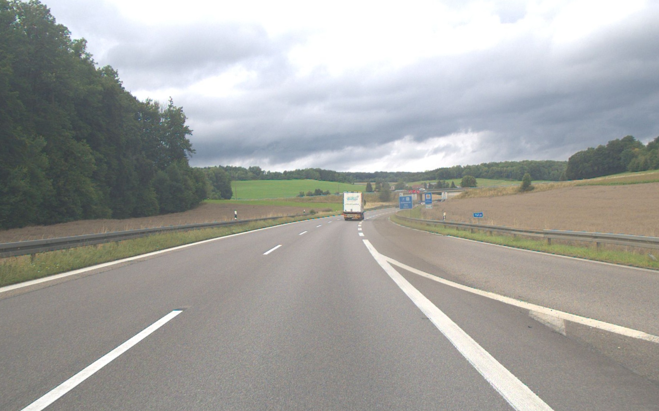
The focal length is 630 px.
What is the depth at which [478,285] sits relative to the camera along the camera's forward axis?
13.0 meters

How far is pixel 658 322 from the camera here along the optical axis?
8.61 meters

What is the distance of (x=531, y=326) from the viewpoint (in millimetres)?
8438

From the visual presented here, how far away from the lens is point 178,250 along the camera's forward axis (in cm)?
2308

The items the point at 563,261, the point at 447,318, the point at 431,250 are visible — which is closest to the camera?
the point at 447,318

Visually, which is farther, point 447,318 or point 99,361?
point 447,318

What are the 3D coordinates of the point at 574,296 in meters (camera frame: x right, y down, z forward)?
(4.43, 1.57, 11.26)

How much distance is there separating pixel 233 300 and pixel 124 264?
8.06 metres

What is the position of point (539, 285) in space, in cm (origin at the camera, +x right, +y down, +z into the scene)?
(445, 161, 1319)

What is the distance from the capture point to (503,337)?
7666 millimetres

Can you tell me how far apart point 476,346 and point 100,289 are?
774cm

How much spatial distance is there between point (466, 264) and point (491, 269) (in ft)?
4.77

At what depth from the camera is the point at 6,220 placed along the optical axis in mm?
78093

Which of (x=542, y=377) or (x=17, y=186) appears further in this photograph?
(x=17, y=186)

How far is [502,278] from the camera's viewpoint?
1432 cm

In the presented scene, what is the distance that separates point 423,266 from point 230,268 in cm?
537

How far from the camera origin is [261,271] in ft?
51.6

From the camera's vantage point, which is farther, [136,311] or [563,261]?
[563,261]

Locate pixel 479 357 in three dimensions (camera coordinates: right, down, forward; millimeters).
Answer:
(1593, 1544, 6627)

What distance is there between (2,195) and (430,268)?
76.4 m

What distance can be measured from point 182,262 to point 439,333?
11.5 m

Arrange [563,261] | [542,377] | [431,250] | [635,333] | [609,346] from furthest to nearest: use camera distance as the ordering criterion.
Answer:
[431,250]
[563,261]
[635,333]
[609,346]
[542,377]

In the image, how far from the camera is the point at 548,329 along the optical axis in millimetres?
8222
